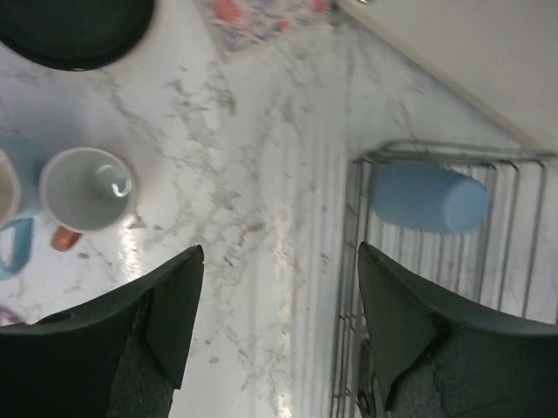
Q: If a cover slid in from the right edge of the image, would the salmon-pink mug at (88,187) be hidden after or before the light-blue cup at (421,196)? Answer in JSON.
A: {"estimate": "after"}
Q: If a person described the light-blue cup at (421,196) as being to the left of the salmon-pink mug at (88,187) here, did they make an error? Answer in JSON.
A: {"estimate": "yes"}
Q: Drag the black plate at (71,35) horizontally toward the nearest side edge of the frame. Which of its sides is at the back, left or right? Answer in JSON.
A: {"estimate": "right"}
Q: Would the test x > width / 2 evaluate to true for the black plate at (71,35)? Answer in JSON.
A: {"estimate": "no"}
